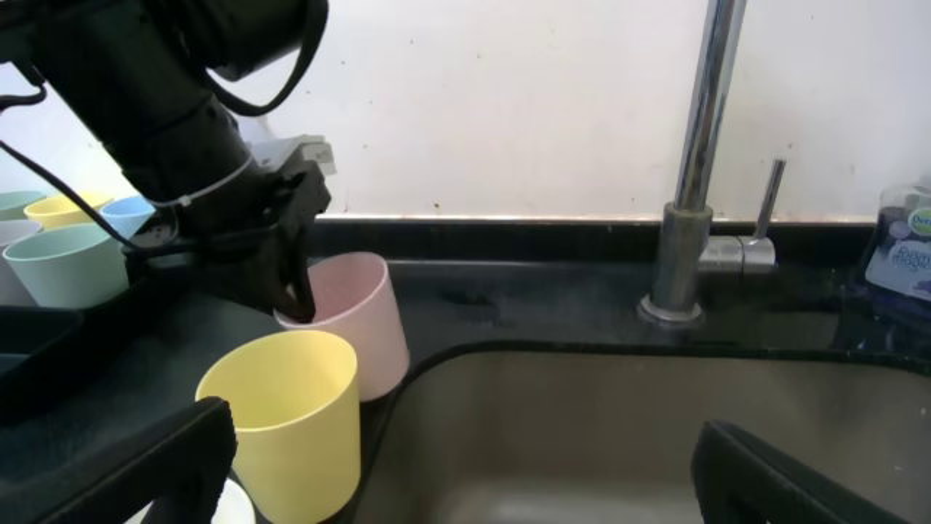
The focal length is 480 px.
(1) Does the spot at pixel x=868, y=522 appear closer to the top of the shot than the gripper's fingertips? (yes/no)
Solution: No.
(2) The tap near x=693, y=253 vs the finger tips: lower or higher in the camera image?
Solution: The tap near x=693, y=253 is higher in the camera image.
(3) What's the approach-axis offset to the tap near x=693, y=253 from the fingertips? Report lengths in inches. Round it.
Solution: 11 in more.
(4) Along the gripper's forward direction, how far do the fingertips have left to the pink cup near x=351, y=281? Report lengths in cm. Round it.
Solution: 20 cm in the pointing direction.
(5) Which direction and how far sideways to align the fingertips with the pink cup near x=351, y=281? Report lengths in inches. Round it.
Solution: From here, 4 in to the left.
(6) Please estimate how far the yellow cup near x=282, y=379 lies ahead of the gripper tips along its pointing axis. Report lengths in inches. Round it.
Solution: 5 in more.
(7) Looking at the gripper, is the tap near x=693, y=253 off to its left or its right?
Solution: Right, as far as I can tell.
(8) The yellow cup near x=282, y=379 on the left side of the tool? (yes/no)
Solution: yes
